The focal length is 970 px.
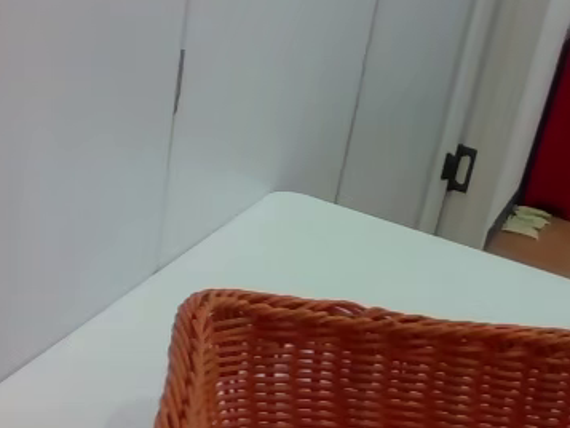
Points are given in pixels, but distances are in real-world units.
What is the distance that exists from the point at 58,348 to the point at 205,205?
203 mm

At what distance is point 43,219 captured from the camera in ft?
1.824

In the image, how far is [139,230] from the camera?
2.225ft

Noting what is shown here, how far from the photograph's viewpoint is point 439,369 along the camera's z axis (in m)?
0.528

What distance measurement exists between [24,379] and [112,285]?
0.338ft

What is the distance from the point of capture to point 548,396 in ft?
1.748

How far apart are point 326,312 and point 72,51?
0.194 meters

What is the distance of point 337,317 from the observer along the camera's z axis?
521mm

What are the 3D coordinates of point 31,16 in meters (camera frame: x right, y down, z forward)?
(-0.124, -0.096, 0.485)

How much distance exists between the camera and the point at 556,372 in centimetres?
53.1

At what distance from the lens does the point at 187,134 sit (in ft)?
2.289

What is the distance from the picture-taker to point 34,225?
0.549m

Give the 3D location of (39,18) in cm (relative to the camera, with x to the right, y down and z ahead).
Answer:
(-12.2, -9.7, 49.2)

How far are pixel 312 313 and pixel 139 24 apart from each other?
20.3 centimetres

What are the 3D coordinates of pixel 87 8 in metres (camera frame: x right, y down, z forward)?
(-0.105, -0.109, 0.526)

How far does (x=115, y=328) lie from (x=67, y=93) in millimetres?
184

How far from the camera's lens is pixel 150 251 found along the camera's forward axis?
2.317 feet

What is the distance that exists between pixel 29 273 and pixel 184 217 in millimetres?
203
